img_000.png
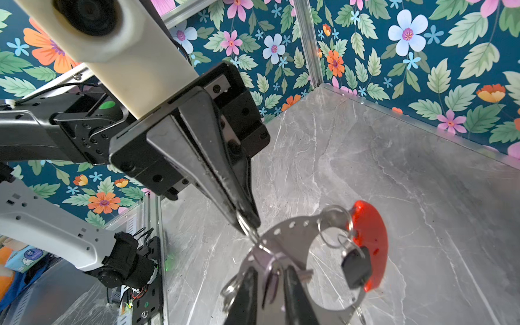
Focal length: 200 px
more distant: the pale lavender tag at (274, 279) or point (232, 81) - Point (232, 81)
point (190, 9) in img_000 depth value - 53.2 cm
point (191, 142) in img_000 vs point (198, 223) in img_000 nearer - Point (191, 142) in img_000
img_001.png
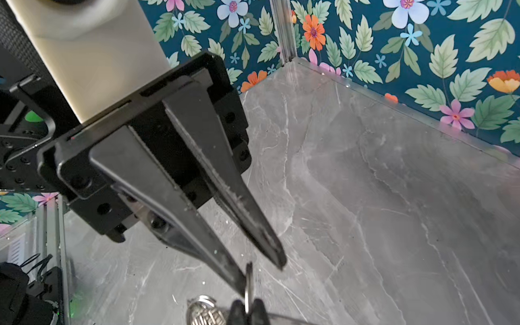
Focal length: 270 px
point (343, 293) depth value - 38.0 cm
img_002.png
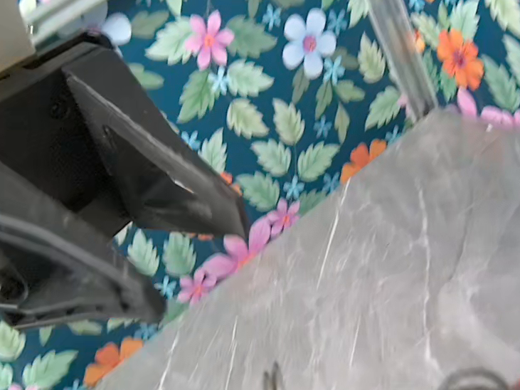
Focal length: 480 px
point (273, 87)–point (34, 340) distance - 48.9 cm
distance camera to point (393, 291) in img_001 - 36.8 cm
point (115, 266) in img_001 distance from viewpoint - 49.7 cm
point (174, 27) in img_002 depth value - 65.7 cm
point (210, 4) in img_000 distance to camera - 56.5 cm
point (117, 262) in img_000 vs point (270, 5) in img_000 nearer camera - Point (117, 262) in img_000
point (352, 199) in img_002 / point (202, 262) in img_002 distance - 25.8 cm
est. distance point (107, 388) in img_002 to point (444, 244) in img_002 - 46.3 cm
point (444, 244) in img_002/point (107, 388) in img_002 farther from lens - Point (107, 388) in img_002
